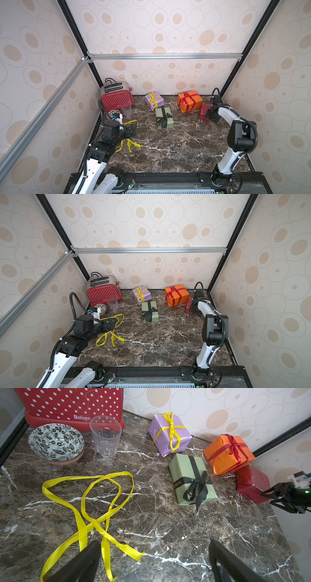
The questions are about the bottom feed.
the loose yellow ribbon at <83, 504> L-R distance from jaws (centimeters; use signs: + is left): +18.8
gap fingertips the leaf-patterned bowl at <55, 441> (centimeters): 39.5
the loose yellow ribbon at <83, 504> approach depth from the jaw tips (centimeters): 17.4
